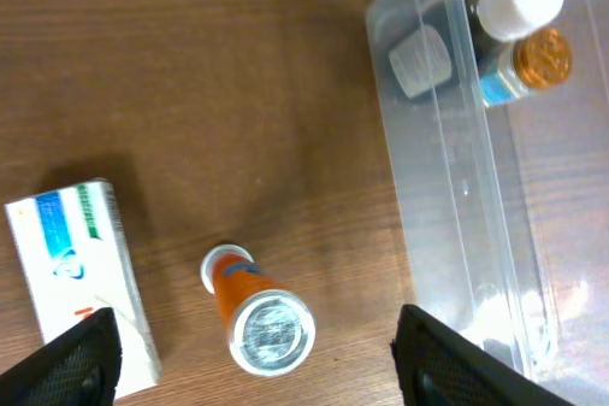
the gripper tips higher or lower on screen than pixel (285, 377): higher
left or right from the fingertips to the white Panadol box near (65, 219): left
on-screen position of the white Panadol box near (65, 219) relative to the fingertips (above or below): above
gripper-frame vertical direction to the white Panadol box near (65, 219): down
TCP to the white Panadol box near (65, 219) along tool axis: 117 millimetres
